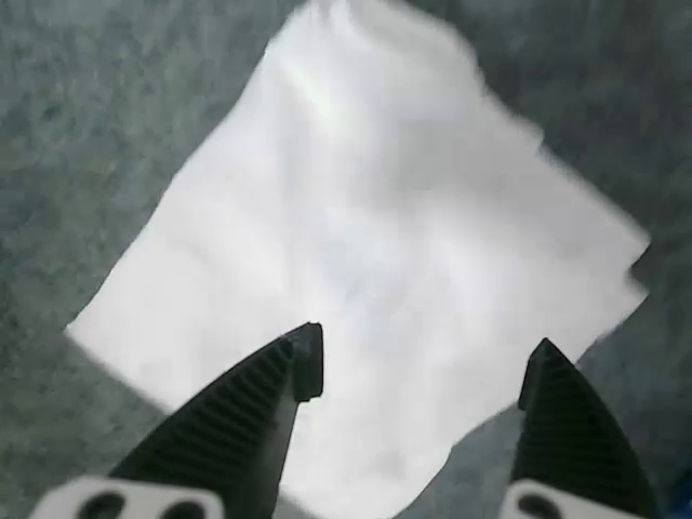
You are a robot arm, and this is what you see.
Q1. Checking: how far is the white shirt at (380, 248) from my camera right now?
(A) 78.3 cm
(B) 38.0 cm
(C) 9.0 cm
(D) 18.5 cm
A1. D

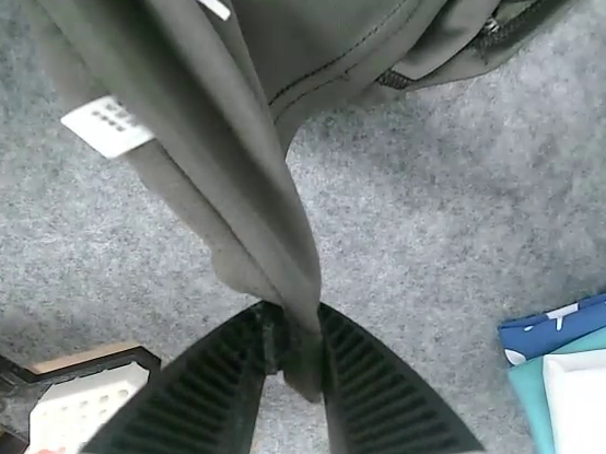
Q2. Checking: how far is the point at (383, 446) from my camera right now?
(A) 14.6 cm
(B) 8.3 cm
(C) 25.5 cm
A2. B

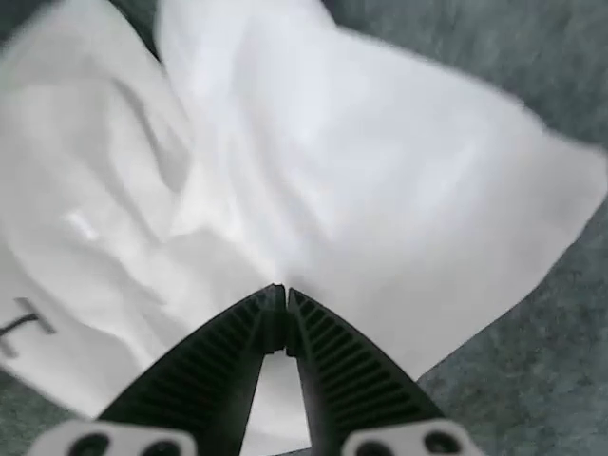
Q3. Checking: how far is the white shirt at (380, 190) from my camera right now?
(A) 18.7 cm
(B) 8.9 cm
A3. A

